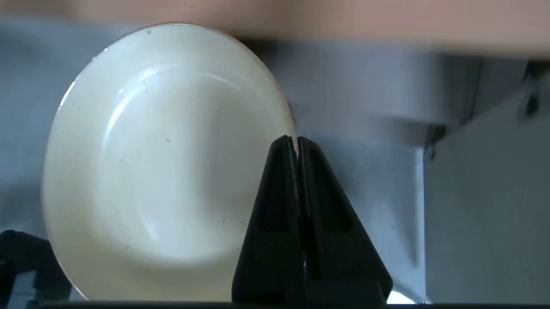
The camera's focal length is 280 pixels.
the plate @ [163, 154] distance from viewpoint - 0.171 m.
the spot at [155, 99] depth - 0.170 m.
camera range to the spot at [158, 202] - 0.170 m.
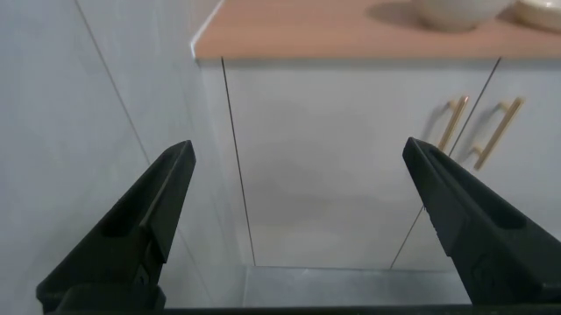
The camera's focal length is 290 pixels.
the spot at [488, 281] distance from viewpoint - 0.079 m.
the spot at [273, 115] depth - 0.465 m.
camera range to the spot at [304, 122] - 0.474 m.
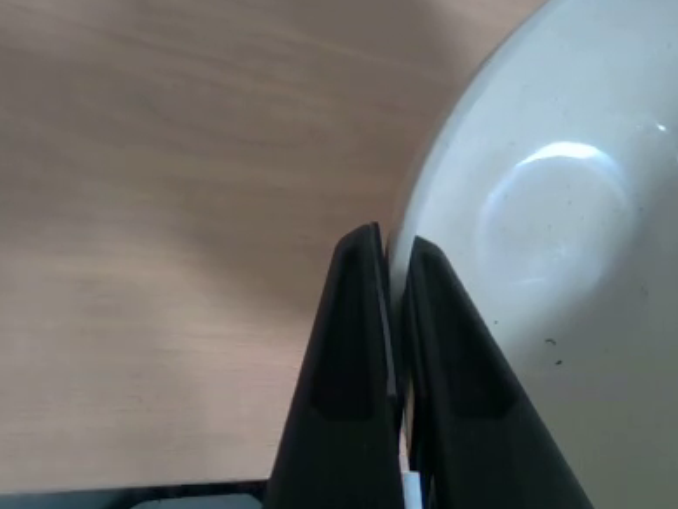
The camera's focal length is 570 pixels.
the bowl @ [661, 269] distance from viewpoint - 0.167 m.
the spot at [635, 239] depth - 0.168 m.
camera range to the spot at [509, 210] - 0.156 m.
